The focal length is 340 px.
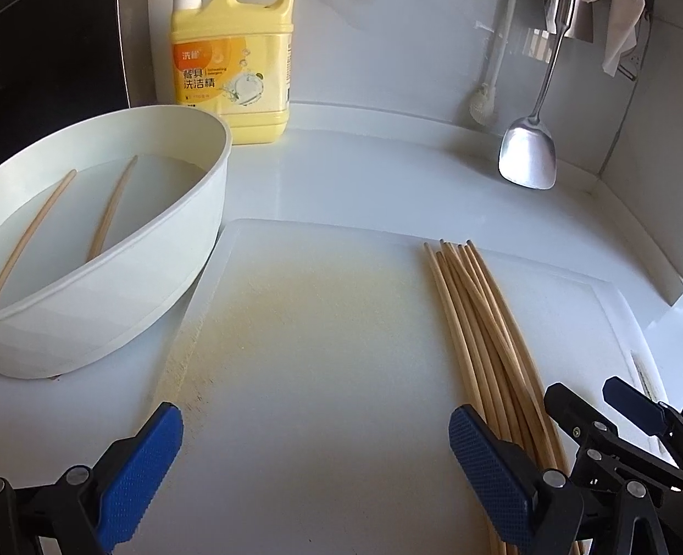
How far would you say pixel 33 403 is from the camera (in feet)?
0.423

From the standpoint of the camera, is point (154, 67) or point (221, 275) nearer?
point (221, 275)

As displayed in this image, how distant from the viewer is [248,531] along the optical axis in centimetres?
10.7

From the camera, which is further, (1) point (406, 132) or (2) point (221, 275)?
(1) point (406, 132)

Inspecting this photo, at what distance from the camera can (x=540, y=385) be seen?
16.9 cm

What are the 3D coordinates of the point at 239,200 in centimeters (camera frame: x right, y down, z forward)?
(-9.0, -7.1, 28.7)

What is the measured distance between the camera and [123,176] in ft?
0.871

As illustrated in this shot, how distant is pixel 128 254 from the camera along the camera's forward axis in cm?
13.0

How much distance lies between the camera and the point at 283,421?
5.78 inches

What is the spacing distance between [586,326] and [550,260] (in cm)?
9.1

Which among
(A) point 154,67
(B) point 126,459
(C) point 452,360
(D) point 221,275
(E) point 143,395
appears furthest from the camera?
(A) point 154,67

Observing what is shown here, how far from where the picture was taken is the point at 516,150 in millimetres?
376

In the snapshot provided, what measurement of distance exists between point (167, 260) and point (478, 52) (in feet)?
1.513

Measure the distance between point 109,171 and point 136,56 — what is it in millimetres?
182

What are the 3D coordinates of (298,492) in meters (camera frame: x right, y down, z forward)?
(-0.017, 0.093, 0.123)

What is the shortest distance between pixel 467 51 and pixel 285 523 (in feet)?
1.716

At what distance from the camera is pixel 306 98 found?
41.8cm

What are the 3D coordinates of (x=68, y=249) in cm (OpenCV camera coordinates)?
(-20.6, -2.8, 19.5)

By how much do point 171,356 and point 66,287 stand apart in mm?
72

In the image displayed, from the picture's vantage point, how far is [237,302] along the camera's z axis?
19.4 centimetres

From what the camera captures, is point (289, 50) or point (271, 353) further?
point (289, 50)

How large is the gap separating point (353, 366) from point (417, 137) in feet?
1.253

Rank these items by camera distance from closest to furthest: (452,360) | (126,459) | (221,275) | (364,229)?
1. (126,459)
2. (452,360)
3. (221,275)
4. (364,229)
